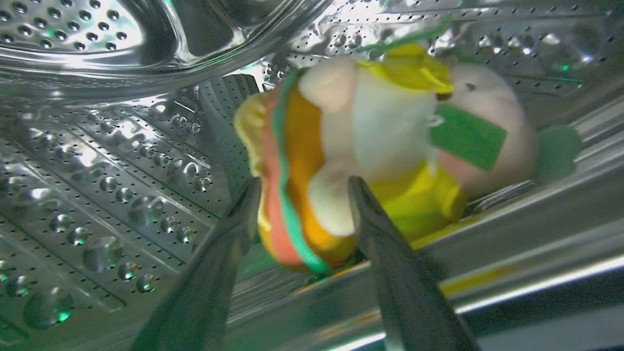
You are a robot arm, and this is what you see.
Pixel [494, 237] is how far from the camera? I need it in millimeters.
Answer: Approx. 80 millimeters
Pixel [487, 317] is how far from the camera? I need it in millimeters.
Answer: Approx. 72 millimeters
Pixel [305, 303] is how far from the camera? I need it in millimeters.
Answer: Approx. 97 millimeters
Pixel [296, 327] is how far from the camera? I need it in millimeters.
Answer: Approx. 91 millimeters
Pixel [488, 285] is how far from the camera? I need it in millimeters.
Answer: Approx. 73 millimeters
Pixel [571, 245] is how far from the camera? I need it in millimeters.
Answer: Approx. 66 millimeters
